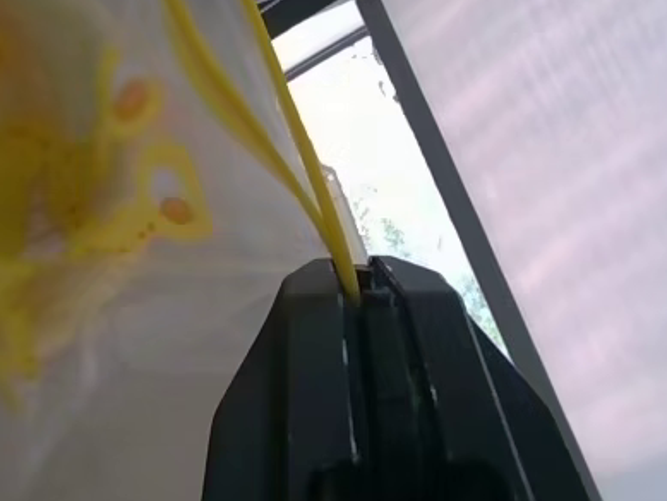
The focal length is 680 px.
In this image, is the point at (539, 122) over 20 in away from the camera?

yes

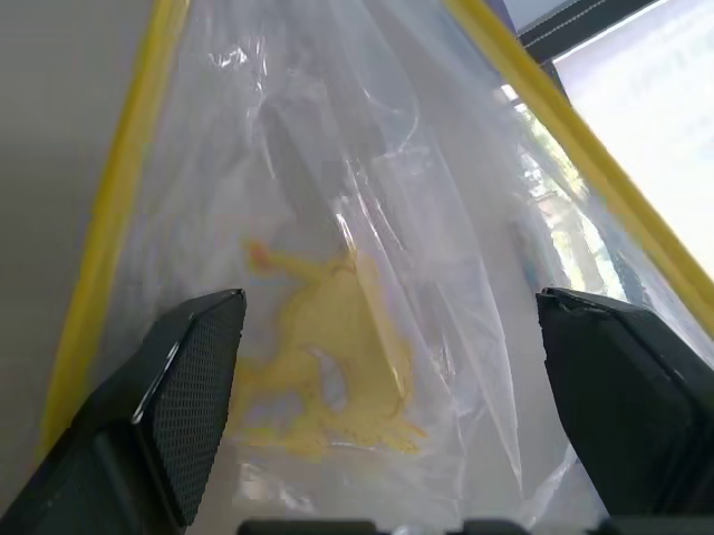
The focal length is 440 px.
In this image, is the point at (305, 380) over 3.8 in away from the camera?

yes

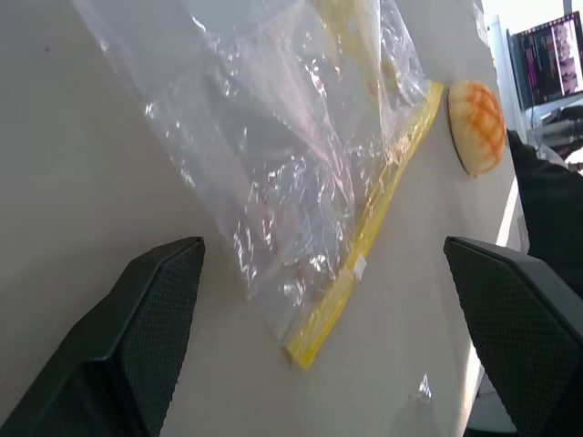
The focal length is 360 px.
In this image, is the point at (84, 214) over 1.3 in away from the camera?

yes

